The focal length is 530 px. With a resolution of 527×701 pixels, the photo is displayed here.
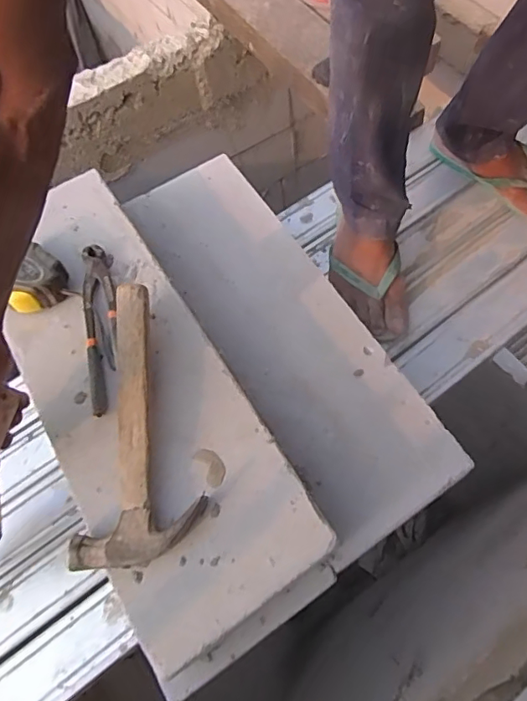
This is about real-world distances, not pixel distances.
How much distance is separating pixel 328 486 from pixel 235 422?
5.89 inches

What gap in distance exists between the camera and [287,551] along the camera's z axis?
53.5 centimetres

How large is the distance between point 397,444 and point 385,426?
2.6 centimetres

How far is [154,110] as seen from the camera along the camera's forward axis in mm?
1124

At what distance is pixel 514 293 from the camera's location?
74.5 cm

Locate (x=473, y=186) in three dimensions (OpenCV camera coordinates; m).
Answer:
(0.354, -0.276, 0.835)

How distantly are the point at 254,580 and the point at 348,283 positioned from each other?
0.41 meters

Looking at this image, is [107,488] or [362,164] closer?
[107,488]

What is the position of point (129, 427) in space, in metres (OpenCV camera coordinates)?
(-0.132, 0.073, 0.561)

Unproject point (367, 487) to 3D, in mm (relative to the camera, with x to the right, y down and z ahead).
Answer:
(123, 155, 628)

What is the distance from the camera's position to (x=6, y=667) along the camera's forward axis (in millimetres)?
663

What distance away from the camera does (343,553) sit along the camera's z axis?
0.60m

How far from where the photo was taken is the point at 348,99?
565mm

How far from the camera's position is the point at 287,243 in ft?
2.53

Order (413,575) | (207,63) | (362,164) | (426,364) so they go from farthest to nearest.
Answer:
(413,575) > (207,63) > (426,364) > (362,164)

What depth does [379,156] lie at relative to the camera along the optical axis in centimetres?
62.3

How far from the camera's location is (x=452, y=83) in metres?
1.08

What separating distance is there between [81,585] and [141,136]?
90.2 centimetres

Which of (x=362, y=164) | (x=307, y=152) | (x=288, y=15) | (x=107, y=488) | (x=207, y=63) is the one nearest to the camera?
(x=107, y=488)

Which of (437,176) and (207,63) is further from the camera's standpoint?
(207,63)

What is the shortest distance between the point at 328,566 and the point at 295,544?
7.7 cm

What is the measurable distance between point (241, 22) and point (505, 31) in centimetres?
57.8

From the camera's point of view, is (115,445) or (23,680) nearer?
(115,445)
